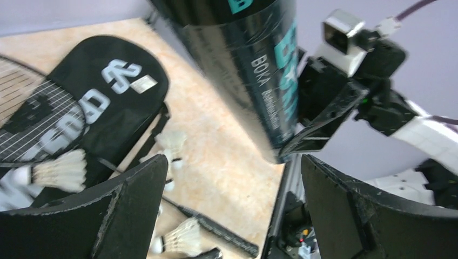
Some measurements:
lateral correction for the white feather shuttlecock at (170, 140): Left
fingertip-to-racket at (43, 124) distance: 0.393 m
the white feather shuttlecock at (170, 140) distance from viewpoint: 0.507 m
